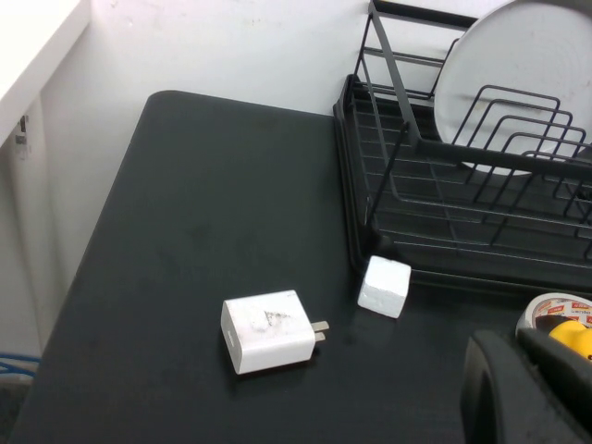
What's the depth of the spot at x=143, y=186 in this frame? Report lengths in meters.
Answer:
0.523 m
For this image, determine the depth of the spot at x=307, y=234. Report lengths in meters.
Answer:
0.508 m
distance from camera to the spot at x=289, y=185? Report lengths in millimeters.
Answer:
567 mm
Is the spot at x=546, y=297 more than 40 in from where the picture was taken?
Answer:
No
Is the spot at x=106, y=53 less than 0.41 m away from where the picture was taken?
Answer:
No
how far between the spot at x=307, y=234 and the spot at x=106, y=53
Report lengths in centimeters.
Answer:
37.1 cm
